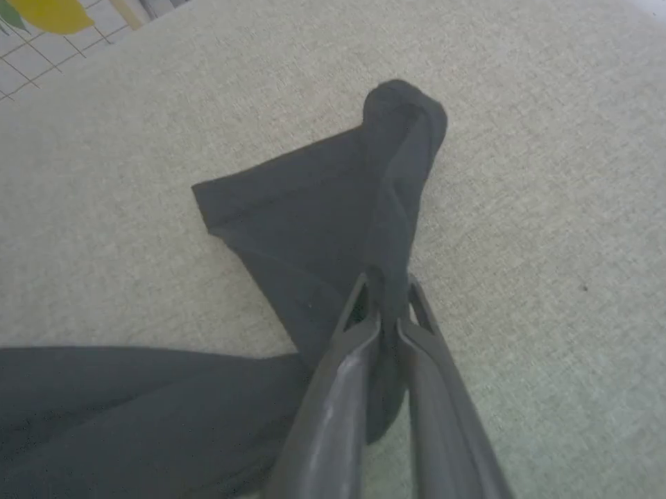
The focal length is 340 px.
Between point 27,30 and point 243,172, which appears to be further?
point 27,30

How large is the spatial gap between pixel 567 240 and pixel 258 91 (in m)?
0.141

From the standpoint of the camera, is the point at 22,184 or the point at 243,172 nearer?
the point at 243,172

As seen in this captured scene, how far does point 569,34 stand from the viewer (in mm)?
138

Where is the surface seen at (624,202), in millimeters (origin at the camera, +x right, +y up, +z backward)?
(102, 17, -107)

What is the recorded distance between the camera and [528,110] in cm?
12.8

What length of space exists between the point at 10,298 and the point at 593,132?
237 millimetres

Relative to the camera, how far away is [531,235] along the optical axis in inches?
4.39

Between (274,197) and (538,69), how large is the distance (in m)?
0.123

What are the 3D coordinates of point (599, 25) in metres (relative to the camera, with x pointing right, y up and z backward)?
(0.121, 0.103, -0.137)

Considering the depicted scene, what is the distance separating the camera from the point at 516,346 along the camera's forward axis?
10.1cm

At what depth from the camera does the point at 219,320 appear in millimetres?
119

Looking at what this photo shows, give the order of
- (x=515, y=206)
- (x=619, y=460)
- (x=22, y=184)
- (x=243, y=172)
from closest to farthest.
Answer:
(x=619, y=460), (x=515, y=206), (x=243, y=172), (x=22, y=184)

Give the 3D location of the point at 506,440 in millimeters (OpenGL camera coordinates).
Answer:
(51, -56, -94)

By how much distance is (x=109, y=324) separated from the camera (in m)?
0.130

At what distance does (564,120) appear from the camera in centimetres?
12.3

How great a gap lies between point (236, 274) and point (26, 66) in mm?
686

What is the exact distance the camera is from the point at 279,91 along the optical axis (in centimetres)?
15.4

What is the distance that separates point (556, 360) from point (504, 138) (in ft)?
0.274

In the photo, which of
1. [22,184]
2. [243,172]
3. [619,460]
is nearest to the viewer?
[619,460]

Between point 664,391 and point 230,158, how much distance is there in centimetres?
16.9

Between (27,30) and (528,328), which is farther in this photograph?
(27,30)

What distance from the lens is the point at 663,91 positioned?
4.73 inches
